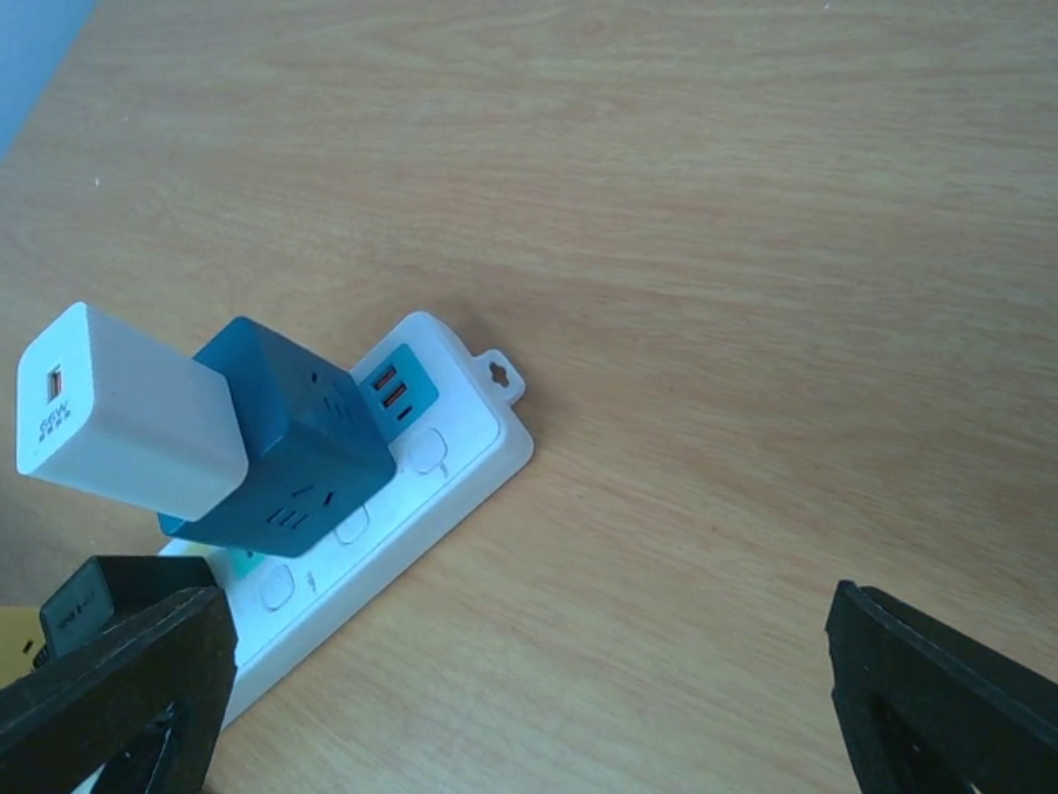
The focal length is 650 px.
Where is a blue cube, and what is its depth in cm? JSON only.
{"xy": [283, 439], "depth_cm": 20.2}
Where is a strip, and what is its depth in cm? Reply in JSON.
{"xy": [424, 470], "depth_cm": 24.5}
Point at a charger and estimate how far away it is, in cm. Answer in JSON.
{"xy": [123, 414], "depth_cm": 16.5}
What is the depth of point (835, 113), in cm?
25.4
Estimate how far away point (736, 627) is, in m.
0.209
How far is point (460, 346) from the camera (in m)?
0.271
